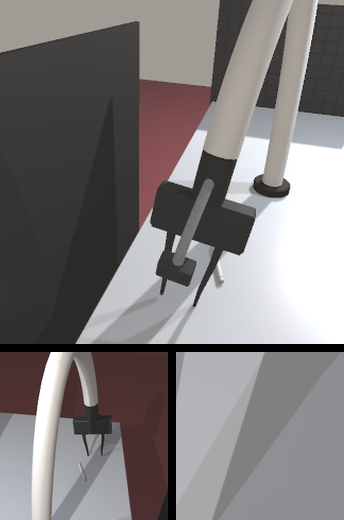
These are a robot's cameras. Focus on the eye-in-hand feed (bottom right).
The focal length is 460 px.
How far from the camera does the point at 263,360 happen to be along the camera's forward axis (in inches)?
4.82

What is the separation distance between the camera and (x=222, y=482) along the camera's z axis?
0.412 ft

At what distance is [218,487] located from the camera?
12.5 centimetres

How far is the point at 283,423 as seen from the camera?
0.126 metres

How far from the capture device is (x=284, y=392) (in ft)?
0.409

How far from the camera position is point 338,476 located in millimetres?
131

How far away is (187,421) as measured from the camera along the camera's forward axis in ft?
0.398

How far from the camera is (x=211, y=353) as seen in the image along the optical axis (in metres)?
0.120

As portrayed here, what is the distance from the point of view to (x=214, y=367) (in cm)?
12.0
